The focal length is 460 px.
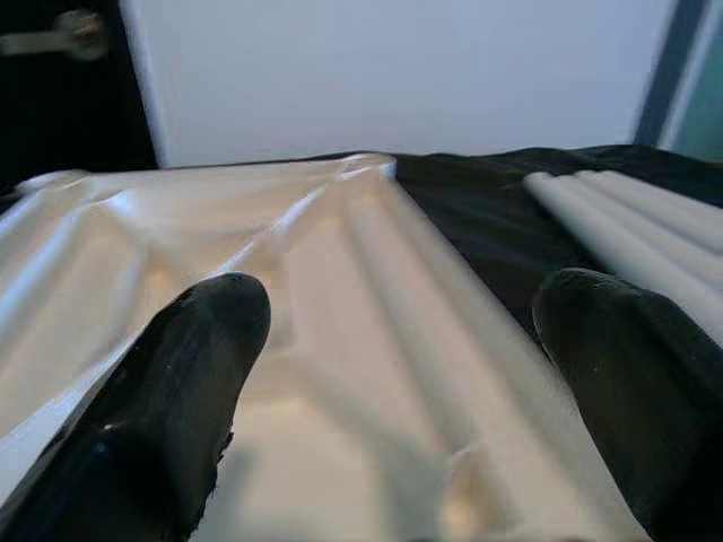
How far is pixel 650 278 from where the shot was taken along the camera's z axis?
0.310 m

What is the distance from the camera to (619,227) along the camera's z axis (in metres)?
0.374

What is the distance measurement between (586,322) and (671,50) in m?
0.912

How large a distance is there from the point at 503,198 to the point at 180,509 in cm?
48.0

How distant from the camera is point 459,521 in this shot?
0.166 meters

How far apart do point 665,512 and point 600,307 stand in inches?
1.25

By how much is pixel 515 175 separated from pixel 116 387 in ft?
1.777

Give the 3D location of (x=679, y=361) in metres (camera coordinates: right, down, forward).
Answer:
(0.044, 0.013, 0.064)

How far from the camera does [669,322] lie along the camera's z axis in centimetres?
6.9

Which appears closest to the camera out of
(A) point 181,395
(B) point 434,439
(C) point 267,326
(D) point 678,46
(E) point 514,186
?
(A) point 181,395

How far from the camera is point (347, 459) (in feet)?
0.687

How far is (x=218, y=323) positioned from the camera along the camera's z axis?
7.7 cm

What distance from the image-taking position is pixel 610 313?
0.077 meters

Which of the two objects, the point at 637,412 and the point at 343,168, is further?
the point at 343,168

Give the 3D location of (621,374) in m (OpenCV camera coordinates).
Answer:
(0.041, 0.017, 0.073)

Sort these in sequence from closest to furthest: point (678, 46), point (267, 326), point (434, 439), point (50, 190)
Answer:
point (267, 326), point (434, 439), point (50, 190), point (678, 46)

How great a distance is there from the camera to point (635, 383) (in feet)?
0.229

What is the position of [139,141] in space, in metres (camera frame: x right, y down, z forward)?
(-0.326, -0.184, 0.661)

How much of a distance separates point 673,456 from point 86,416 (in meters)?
0.078

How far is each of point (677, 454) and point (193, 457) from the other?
6.8 centimetres

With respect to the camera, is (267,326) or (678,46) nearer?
(267,326)

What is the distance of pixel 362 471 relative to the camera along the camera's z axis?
0.665 ft

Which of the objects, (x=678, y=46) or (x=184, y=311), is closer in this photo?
(x=184, y=311)
